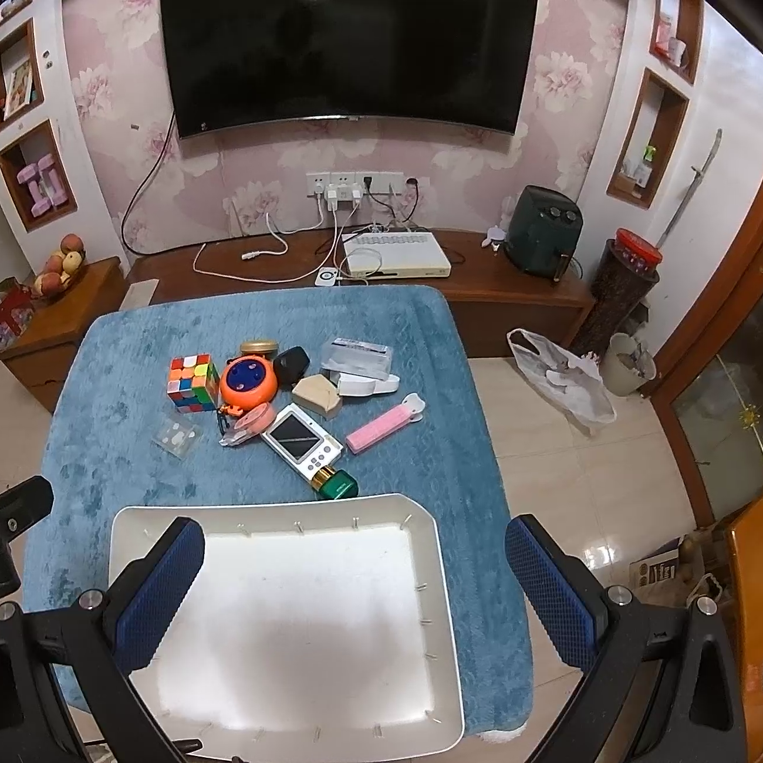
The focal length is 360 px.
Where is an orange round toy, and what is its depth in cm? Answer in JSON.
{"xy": [247, 382], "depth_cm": 43.9}
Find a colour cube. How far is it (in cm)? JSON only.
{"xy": [192, 377], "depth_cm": 42.0}
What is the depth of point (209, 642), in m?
0.306
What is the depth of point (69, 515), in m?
0.365
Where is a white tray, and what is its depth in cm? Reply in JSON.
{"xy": [309, 642], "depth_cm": 31.5}
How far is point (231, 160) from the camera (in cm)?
91.9
